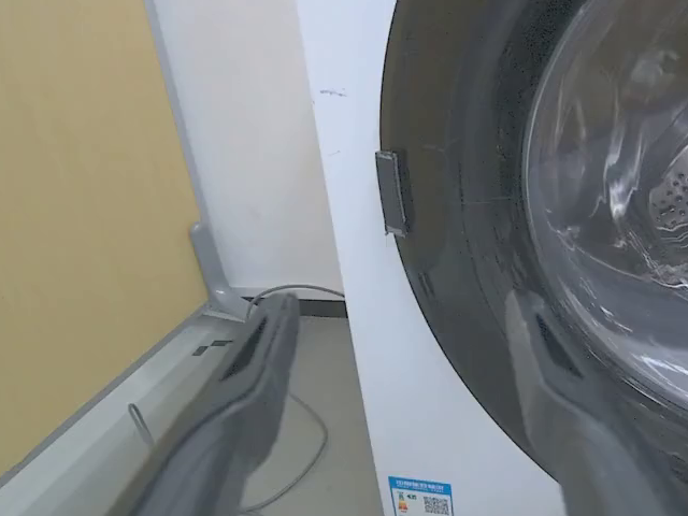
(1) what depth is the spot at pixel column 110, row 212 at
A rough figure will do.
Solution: 94 centimeters.
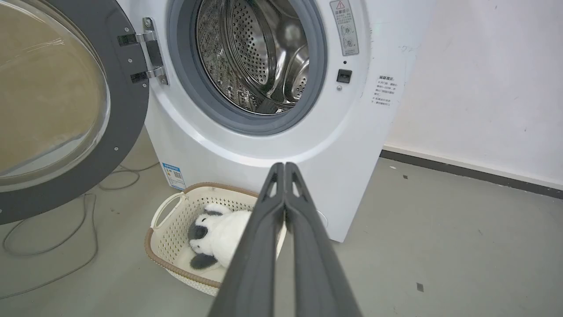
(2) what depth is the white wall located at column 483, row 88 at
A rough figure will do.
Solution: 70 centimeters.
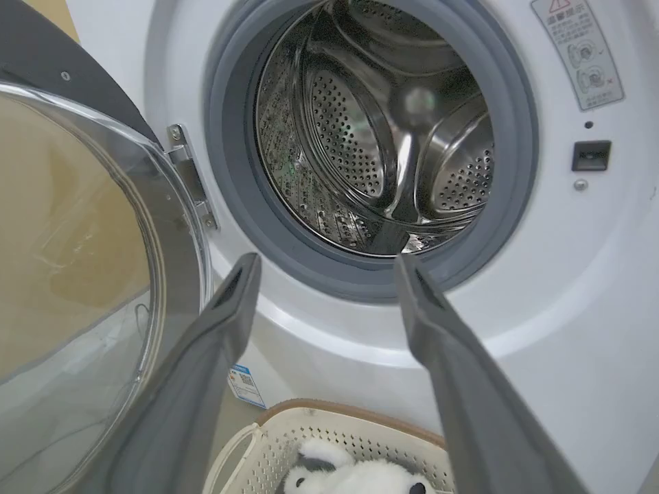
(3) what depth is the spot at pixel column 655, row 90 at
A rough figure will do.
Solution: 20 centimeters.
